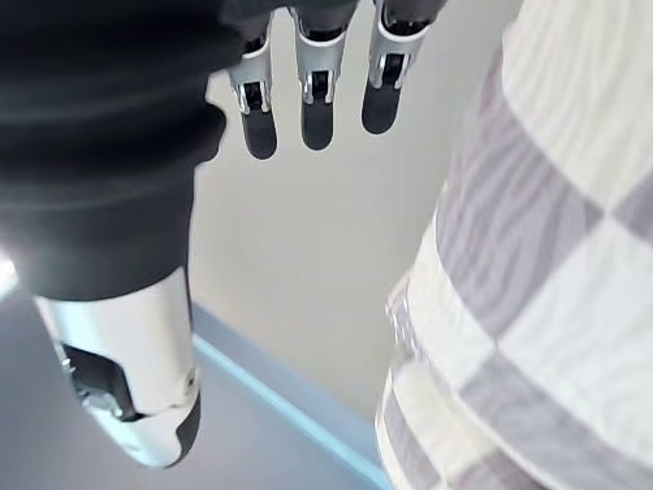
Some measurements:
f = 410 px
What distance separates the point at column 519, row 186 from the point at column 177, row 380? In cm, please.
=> 11.3
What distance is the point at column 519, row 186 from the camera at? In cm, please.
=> 10.3
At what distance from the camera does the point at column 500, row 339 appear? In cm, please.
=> 12.1
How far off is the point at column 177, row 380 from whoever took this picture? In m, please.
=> 0.128
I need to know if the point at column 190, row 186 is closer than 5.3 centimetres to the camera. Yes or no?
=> no
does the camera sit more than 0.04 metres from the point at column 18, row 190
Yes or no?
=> yes
